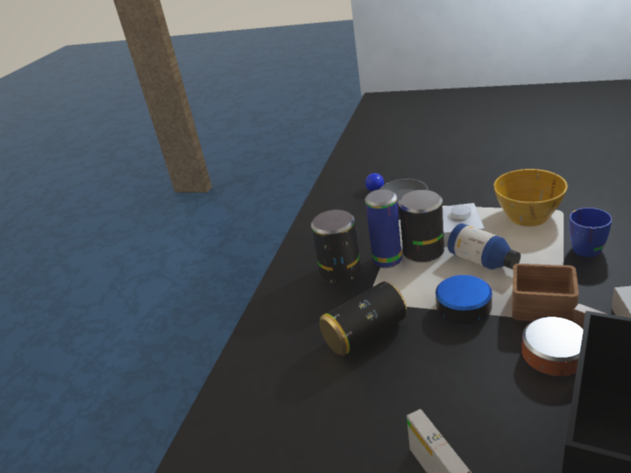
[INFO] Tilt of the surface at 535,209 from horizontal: 72°
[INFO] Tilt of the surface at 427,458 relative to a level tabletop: 90°
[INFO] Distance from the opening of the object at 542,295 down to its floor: 0.05 m
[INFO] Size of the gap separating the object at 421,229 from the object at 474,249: 0.01 m
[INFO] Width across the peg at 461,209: 0.04 m
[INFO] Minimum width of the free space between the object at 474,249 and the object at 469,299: 0.05 m
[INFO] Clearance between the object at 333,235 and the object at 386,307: 0.09 m
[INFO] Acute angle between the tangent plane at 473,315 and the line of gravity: 0°
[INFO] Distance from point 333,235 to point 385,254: 0.11 m
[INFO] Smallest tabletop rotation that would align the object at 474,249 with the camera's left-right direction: 48°
